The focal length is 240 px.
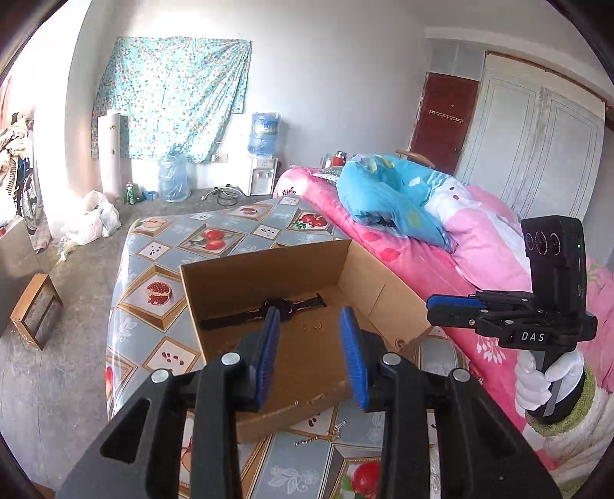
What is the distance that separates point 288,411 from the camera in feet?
0.58

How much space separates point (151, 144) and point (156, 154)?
0.10 meters

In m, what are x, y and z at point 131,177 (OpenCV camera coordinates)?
(-1.594, -0.729, 1.601)

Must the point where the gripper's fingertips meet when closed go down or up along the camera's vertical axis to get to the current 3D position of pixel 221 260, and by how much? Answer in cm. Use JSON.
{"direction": "up", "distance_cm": 3.2}

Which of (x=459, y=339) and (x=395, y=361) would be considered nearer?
(x=395, y=361)

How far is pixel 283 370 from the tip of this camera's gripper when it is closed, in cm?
22.7

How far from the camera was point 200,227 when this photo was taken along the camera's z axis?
1.905 feet

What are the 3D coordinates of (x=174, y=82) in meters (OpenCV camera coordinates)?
(-1.084, -1.433, 1.290)

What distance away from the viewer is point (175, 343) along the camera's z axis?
30.1cm

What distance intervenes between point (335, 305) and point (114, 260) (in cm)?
134.8

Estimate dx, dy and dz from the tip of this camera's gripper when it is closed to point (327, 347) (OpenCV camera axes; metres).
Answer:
(0.033, 0.109, 0.231)

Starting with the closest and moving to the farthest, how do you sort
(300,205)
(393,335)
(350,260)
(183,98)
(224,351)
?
(224,351) → (393,335) → (350,260) → (300,205) → (183,98)

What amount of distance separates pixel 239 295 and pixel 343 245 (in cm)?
20.5

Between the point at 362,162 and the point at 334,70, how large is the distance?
1.96 m

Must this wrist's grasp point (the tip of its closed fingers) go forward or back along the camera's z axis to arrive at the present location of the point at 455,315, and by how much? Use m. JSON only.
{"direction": "forward", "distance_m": 0.058}

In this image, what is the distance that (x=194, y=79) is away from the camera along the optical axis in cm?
136.4

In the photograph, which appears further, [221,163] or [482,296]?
[221,163]

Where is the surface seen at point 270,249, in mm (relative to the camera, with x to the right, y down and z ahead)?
(-55, -13, 350)

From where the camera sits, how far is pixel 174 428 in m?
0.05

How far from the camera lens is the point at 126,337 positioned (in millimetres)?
275

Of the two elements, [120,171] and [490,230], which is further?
[120,171]

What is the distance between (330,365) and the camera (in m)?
0.34

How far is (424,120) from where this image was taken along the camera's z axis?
96.98 inches

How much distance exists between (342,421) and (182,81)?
2.25 m

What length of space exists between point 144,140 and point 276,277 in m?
2.00

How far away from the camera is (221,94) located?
5.148 ft

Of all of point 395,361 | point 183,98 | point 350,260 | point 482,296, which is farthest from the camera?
point 183,98
